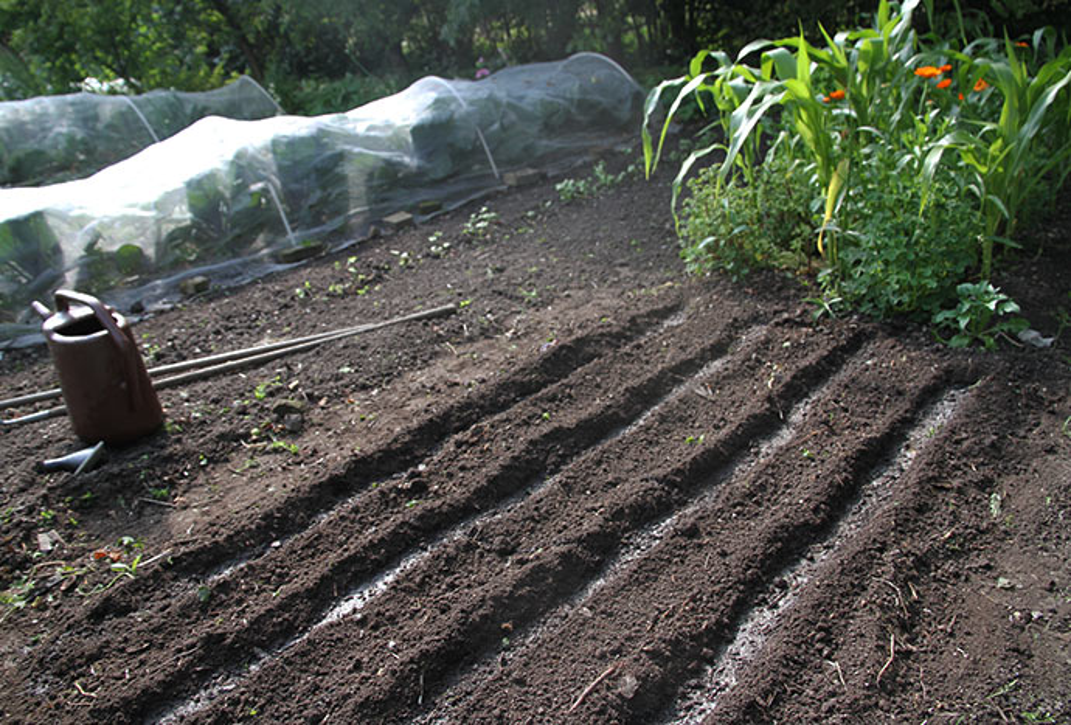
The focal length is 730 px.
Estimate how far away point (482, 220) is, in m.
4.414
